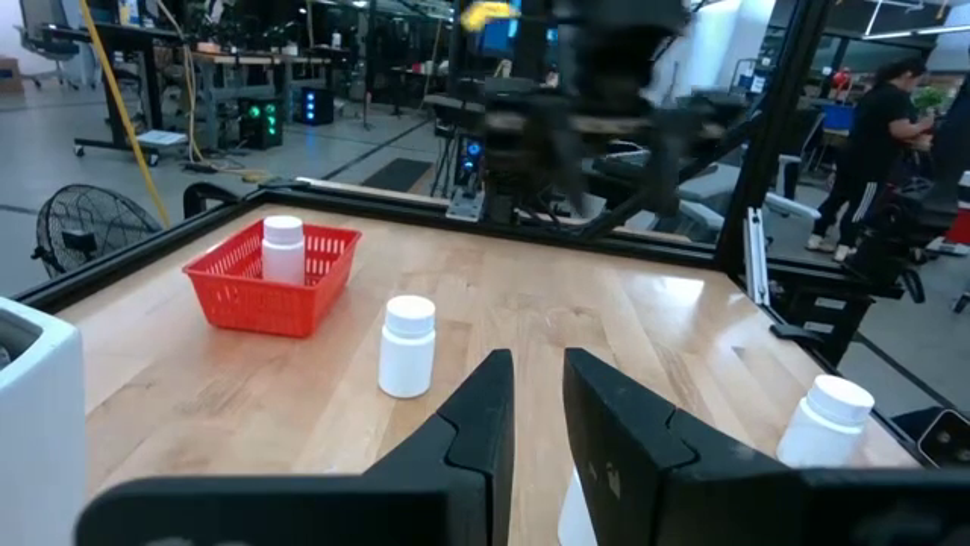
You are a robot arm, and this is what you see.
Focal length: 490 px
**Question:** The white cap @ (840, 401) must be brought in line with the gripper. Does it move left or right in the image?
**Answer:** left

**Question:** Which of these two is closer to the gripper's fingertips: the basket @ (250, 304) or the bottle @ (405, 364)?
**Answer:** the bottle

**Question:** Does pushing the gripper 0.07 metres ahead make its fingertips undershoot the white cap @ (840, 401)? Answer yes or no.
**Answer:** yes

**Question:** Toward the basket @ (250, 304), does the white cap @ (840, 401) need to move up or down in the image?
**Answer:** up

